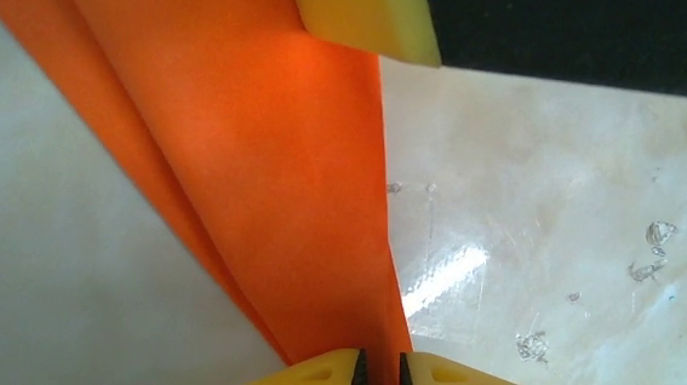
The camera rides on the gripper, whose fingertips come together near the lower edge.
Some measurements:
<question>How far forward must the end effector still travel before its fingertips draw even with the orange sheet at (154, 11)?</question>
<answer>1.3 centimeters.</answer>
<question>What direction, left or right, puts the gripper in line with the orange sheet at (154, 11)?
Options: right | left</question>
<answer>left</answer>
